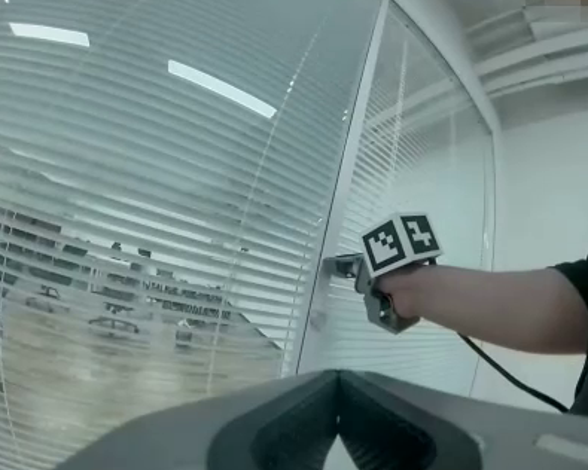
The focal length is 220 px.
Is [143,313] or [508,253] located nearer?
[143,313]

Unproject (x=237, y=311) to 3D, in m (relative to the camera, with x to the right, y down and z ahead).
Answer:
(-0.098, 0.126, 0.367)

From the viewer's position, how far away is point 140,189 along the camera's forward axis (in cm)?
32.1

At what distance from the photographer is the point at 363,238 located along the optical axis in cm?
28.2

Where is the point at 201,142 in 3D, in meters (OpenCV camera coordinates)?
(-0.156, -0.156, 0.369)

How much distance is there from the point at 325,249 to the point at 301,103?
12.43 inches

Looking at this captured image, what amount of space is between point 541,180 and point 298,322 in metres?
1.577

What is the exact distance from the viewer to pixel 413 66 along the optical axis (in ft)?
2.303

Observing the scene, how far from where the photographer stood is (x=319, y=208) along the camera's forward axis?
44.8cm

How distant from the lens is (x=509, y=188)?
0.982 m

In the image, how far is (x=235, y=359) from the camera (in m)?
0.351

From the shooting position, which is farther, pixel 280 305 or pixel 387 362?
pixel 387 362

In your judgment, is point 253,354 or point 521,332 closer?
point 521,332

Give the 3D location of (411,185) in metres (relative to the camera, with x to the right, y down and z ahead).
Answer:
(0.333, -0.153, 0.590)

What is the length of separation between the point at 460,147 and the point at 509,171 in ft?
2.116

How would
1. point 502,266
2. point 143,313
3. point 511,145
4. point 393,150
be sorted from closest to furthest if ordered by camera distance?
point 143,313
point 393,150
point 502,266
point 511,145

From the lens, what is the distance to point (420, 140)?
0.646 meters

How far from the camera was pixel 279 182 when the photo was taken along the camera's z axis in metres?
0.426

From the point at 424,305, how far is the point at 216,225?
0.330 m

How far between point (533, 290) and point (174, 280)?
0.468 meters

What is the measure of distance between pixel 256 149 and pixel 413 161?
1.541 feet

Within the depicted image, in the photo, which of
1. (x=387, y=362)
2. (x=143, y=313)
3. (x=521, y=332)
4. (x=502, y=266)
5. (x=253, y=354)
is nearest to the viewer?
(x=521, y=332)

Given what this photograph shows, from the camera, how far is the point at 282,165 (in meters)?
0.431
